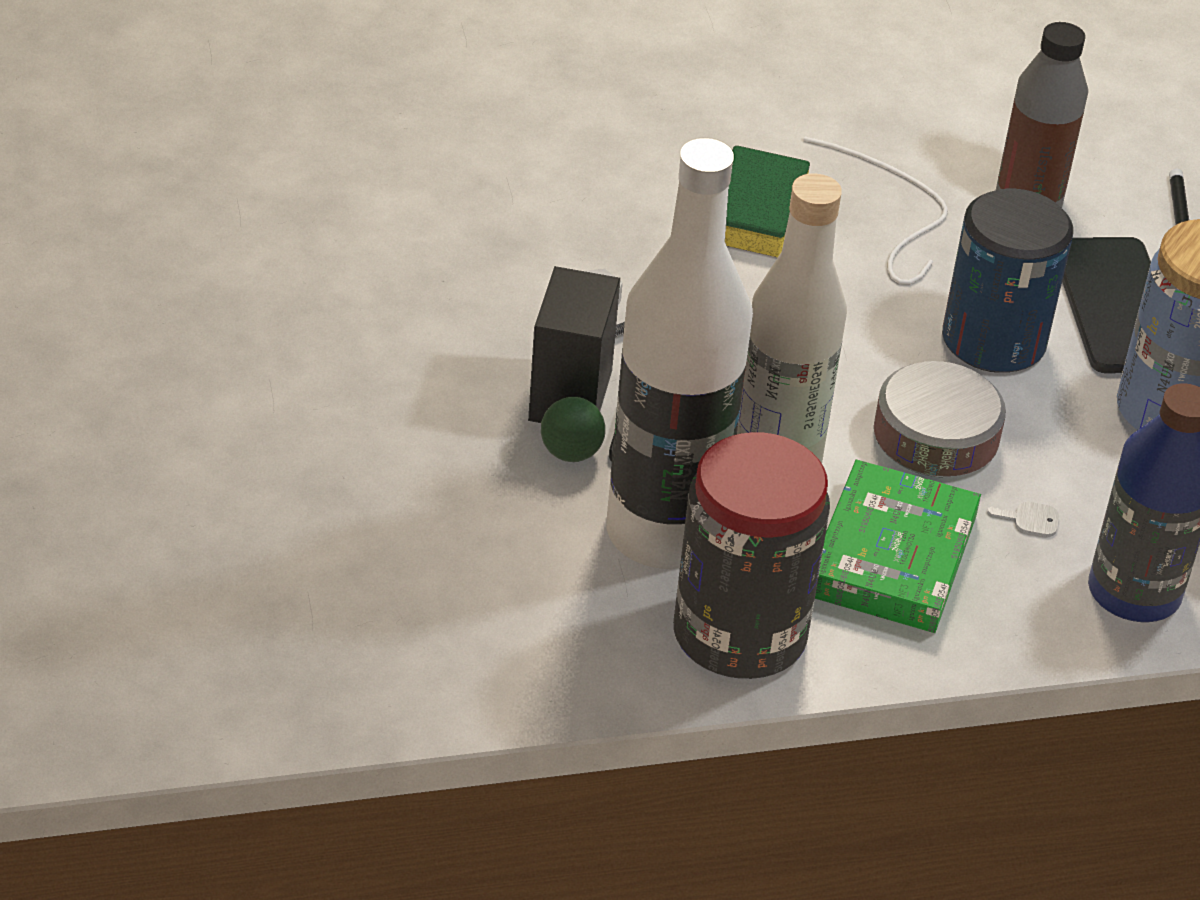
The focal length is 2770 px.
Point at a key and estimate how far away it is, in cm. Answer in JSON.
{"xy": [1031, 518], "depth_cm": 181.2}
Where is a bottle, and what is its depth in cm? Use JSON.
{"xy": [1046, 116], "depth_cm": 198.2}
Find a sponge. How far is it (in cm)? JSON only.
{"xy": [760, 199], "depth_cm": 200.4}
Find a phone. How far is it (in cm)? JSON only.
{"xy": [1106, 295], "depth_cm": 197.6}
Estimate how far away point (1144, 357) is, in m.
1.843
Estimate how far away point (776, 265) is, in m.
1.721
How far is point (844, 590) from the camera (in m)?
1.737
